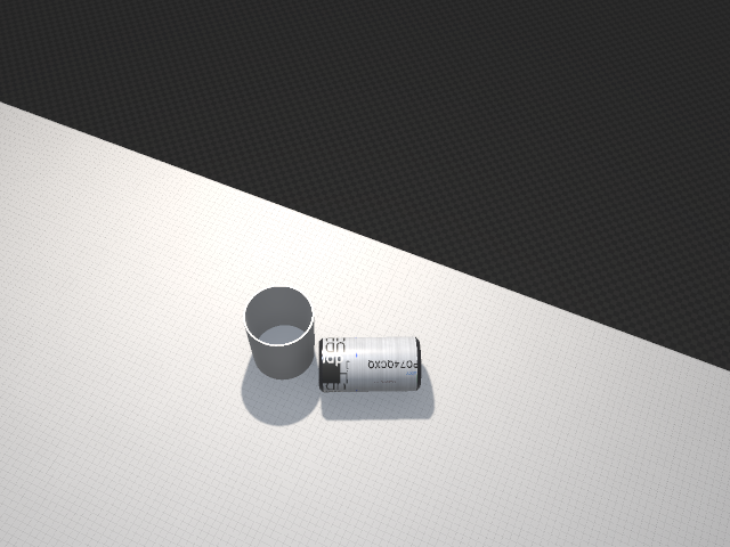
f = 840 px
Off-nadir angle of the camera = 33 deg
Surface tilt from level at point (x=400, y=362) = 24 deg
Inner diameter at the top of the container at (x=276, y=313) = 8 cm
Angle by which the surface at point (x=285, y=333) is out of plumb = 90 deg
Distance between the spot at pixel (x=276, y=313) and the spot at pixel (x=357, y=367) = 14 cm
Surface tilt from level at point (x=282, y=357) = 88 deg
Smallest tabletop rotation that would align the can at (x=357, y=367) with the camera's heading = 87 deg
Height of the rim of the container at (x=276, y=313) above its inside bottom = 9 cm
